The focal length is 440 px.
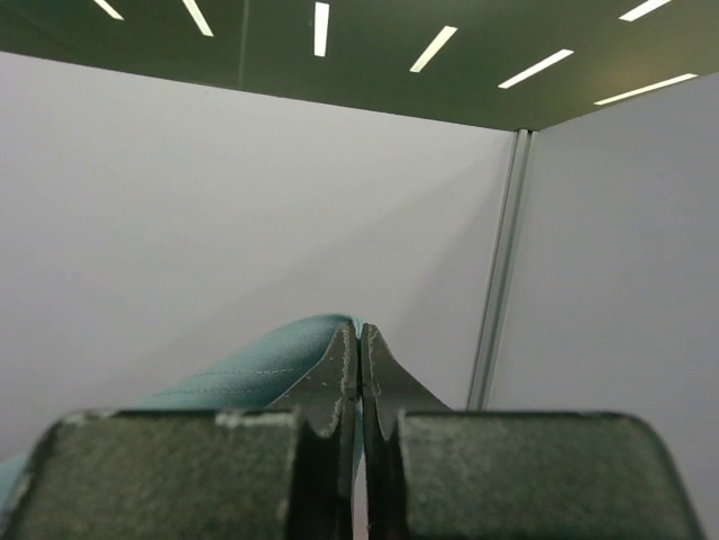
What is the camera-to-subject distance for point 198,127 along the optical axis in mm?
647

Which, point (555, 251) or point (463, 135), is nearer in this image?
point (555, 251)

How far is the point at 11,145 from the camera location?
0.623 metres

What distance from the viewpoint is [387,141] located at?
26.79 inches

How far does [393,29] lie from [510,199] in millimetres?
2379

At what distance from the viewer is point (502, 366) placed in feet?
2.374

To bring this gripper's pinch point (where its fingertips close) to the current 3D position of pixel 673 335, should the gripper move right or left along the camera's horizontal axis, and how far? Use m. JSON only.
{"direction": "right", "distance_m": 0.288}

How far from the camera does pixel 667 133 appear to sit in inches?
16.84

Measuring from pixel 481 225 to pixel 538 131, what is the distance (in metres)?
0.168

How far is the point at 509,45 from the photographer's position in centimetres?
266.2

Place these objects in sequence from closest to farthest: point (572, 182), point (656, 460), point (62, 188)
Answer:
point (656, 460) < point (572, 182) < point (62, 188)

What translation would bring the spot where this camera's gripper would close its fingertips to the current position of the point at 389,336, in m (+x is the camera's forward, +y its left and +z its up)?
(0.594, -0.044, -0.085)

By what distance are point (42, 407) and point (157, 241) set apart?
336 millimetres

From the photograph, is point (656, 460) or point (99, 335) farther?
point (99, 335)

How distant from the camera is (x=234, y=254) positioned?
2.257 feet

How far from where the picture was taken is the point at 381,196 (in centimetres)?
69.6

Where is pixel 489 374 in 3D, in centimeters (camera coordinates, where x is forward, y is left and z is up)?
(75.3, -21.5, -17.0)

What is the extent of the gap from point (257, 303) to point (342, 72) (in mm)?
2849

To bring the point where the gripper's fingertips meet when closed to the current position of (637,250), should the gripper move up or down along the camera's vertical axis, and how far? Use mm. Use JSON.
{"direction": "up", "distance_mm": 45}

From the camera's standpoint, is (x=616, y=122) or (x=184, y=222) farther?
(x=184, y=222)

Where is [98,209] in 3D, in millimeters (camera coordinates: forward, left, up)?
(653, 398, 97)

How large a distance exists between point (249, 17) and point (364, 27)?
722 mm

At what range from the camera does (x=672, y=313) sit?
0.406 metres

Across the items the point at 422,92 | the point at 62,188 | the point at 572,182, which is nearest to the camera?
the point at 572,182

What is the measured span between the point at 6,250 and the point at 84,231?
0.386 ft

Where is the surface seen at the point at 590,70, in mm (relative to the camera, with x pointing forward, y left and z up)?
(2765, -1438, 1298)

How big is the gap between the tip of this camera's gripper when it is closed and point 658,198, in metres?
0.421
